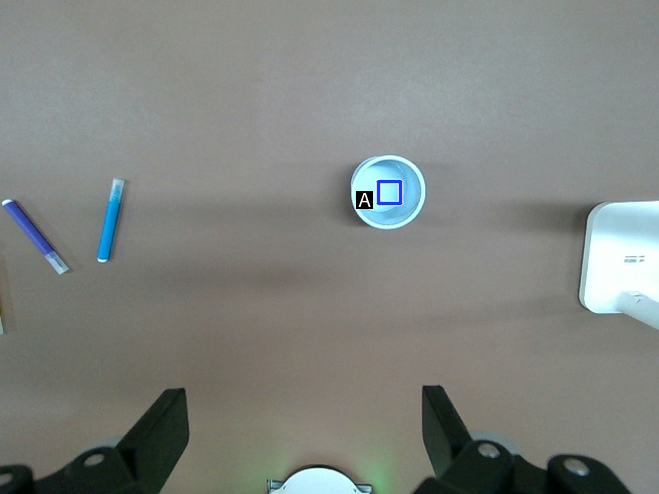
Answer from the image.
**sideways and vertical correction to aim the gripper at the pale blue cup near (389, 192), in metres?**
0.098m to the right; 0.091m up

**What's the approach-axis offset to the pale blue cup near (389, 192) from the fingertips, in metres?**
0.421m

